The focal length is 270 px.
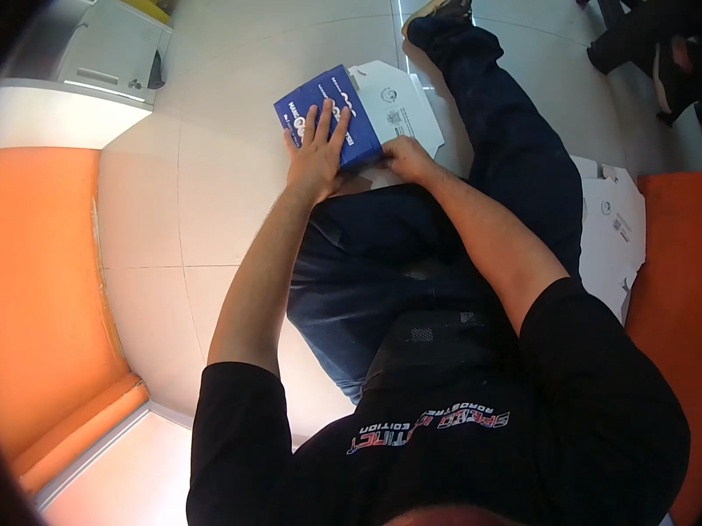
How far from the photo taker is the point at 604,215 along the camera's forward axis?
0.401 m

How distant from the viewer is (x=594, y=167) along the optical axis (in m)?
0.400

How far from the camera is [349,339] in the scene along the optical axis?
1.347 ft

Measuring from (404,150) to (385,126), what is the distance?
115mm

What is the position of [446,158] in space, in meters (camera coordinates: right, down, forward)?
(0.185, -0.208, 0.478)

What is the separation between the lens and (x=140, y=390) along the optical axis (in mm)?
884

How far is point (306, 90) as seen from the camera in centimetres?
40.2

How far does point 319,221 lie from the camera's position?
0.418 m

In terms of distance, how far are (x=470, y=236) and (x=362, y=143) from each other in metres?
0.223

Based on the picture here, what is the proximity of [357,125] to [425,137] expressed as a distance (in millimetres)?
164

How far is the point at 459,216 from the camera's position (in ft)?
1.140

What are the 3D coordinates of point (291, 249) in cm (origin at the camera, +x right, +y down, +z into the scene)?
(-7.6, -1.8, 33.9)

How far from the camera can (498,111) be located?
335 mm

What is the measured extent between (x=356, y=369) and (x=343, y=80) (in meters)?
0.490

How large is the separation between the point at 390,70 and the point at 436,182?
11.78 inches

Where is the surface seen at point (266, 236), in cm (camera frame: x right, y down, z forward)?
(-11.0, -3.4, 33.4)

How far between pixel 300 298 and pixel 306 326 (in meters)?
0.049

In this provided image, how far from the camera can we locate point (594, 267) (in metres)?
0.430
